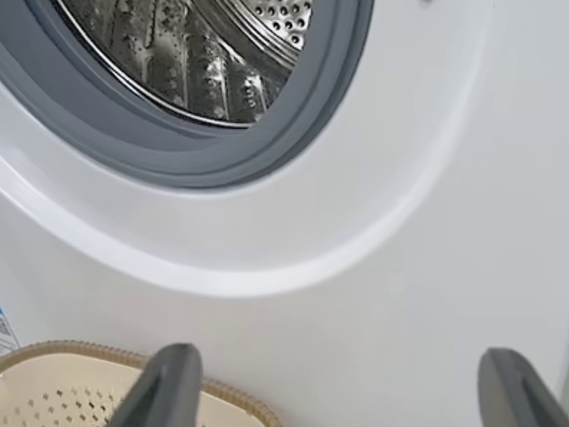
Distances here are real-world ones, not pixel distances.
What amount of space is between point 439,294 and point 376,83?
0.400 ft

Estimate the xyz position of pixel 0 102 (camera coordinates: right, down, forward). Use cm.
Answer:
(-20.6, -7.9, 52.3)

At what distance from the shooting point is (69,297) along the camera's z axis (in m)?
0.593

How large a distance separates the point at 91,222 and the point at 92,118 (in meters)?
0.089

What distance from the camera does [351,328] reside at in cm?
44.5

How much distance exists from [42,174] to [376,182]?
0.911ft

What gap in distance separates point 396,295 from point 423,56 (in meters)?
0.141

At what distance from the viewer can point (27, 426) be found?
0.605 metres

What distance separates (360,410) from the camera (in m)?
0.486

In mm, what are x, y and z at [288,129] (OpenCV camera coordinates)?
(2, -47, 405)

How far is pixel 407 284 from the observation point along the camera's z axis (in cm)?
40.1

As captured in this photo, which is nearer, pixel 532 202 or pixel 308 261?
pixel 532 202

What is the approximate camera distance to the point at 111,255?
53.5 centimetres

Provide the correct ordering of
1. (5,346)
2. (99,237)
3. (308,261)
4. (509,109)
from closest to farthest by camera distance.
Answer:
(509,109)
(308,261)
(99,237)
(5,346)

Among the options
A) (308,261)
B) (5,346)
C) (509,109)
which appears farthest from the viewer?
(5,346)

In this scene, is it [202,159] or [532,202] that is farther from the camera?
[202,159]

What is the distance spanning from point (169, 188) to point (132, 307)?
0.118m

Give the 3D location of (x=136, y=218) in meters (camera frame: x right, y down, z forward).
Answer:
(-0.108, 0.005, 0.520)

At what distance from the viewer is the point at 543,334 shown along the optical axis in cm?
36.9

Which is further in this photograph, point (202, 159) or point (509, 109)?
point (202, 159)

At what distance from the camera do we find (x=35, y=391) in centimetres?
60.3

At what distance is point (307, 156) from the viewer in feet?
1.360

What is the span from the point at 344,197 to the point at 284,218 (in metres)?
0.051
